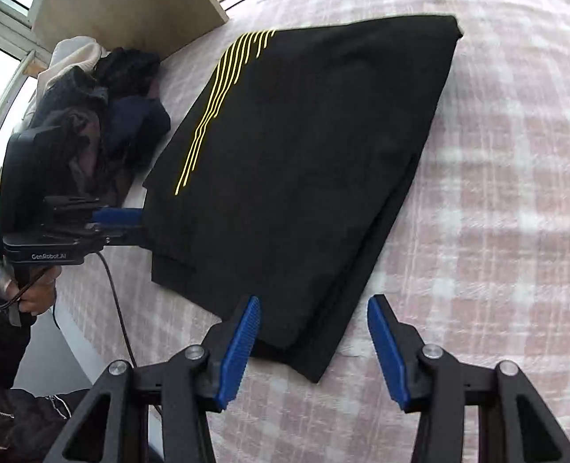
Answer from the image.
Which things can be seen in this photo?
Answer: A folded garment, a checked cloth, gripper jaws, a second gripper device, a person's hand, a cable, a pile of clothes and part of a cardboard-like box.
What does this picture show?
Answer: Robot-style grippers are positioned around a folded dark garment on a checked cloth surface, with a person's hand holding one of the devices at the left.
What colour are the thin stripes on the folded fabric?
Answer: Yellow
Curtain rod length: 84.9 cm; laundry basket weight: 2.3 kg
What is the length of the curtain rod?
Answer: 84.9 cm
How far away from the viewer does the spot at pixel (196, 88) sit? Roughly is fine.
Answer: Roughly 0.33 m
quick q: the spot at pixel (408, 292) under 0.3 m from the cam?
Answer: Yes
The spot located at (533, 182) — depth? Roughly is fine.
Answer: Roughly 0.11 m
